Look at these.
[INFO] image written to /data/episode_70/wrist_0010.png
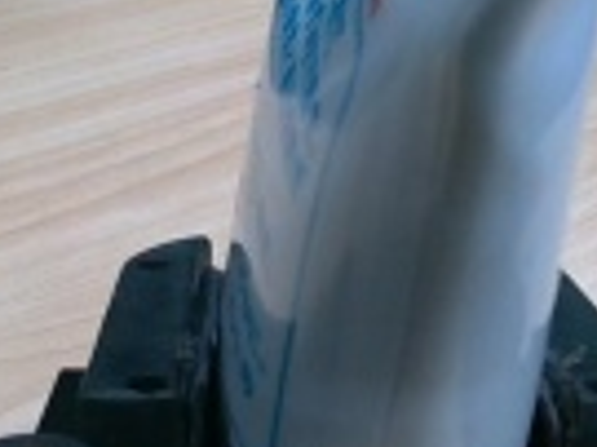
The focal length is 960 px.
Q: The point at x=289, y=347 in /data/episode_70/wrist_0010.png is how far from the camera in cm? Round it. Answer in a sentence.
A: I'd estimate 7 cm.
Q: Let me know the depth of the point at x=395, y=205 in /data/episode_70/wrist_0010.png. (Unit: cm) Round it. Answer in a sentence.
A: Its depth is about 6 cm.
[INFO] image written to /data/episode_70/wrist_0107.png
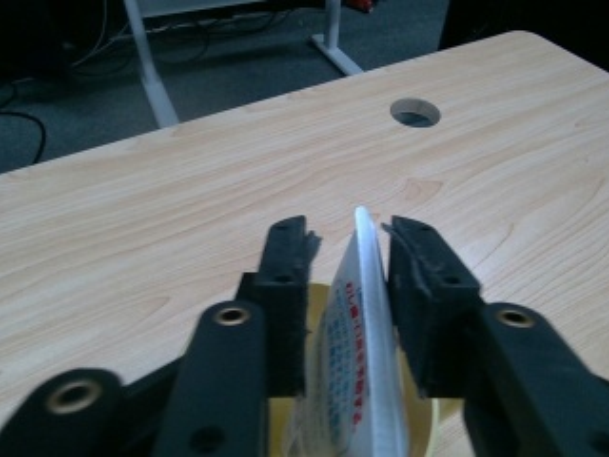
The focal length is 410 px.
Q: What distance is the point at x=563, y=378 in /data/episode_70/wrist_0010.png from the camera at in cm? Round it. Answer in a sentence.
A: Its depth is about 8 cm.
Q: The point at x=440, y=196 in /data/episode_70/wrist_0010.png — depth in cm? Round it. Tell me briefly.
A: Looks like 6 cm.
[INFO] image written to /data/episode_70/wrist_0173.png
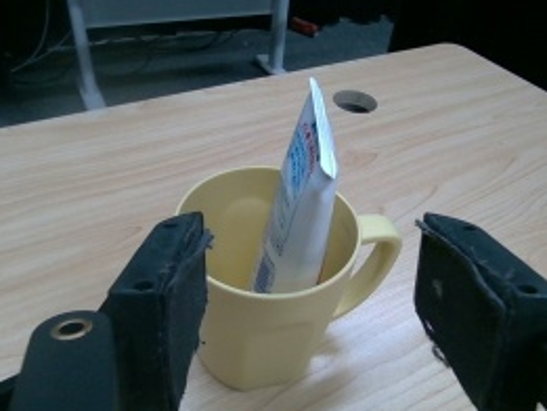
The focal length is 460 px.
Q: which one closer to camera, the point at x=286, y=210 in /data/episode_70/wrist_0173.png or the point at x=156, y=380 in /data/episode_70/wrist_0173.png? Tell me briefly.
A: Looks like the point at x=156, y=380 in /data/episode_70/wrist_0173.png.
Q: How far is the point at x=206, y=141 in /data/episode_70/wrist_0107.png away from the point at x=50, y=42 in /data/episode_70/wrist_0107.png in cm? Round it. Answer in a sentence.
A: I get 124 cm.
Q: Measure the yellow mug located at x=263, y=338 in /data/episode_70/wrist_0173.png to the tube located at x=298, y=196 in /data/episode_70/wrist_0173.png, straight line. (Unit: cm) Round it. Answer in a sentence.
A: It comes to 7 cm.
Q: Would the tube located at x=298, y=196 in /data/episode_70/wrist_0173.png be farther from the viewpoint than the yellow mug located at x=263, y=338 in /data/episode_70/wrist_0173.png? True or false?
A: False
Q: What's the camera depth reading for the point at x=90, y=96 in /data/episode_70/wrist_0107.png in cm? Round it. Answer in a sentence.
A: It's roughly 154 cm from the lens.
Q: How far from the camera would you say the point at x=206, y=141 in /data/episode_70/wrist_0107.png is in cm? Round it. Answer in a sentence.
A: I'd say 37 cm.
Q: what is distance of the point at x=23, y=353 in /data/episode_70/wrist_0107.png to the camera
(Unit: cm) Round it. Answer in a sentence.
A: Its depth is about 24 cm.
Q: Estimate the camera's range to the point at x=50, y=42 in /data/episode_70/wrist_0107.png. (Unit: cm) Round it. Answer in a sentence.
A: I'd estimate 127 cm.
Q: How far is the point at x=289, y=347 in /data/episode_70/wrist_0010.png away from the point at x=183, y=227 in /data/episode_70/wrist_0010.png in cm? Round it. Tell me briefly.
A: Straight line: 24 cm.
